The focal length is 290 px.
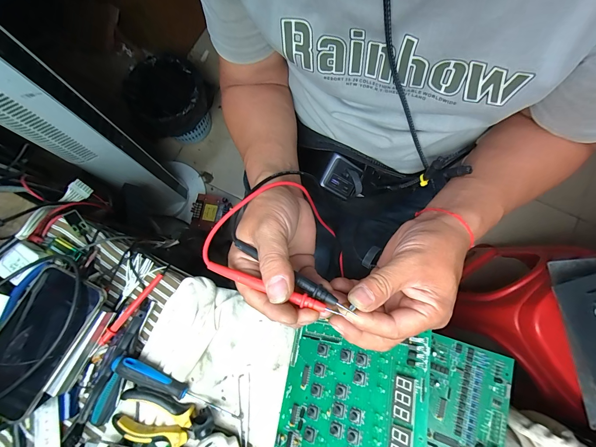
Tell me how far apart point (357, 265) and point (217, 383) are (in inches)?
11.76

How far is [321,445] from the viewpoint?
30.7cm

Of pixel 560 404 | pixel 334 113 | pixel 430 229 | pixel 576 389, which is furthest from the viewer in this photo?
pixel 560 404

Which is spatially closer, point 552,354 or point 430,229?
point 430,229

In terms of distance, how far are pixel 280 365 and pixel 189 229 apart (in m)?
0.68

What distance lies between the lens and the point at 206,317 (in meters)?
0.37

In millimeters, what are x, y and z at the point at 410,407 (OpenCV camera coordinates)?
(106, 174, 275)

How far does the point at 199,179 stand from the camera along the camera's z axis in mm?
1139

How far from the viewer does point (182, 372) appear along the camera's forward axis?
358 mm

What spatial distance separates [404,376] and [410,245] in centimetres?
14.3

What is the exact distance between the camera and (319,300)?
221mm

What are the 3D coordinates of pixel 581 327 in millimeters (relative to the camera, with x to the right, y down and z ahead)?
(496, 182, 510)

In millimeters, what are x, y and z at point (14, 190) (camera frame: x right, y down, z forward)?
(-414, -49, 426)

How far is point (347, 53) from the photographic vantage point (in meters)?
0.28

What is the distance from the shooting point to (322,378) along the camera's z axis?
334 mm

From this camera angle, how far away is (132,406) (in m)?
0.35

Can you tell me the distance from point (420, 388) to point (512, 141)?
10.78 inches

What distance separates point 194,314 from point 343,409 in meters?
0.21

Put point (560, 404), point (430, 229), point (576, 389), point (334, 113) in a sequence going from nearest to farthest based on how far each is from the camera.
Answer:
point (430, 229) → point (334, 113) → point (576, 389) → point (560, 404)

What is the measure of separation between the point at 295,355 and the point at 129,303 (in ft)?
0.76

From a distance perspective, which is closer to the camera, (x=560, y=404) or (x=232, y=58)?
(x=232, y=58)

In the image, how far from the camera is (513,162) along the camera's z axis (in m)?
0.30

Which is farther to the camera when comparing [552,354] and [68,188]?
[552,354]
